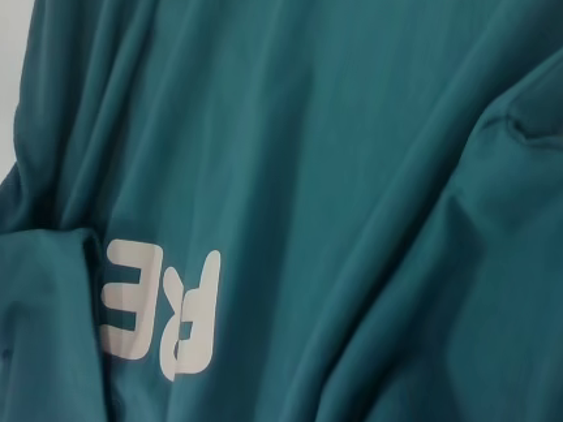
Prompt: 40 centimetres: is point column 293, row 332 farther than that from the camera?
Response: no

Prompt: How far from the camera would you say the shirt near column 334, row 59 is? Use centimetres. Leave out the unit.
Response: 28.7

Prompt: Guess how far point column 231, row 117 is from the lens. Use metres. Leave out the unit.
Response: 0.328

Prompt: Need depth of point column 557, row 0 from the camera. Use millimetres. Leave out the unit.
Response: 215

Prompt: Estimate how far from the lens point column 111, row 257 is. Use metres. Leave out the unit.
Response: 0.371

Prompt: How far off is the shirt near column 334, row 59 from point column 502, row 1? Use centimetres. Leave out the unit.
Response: 7.6

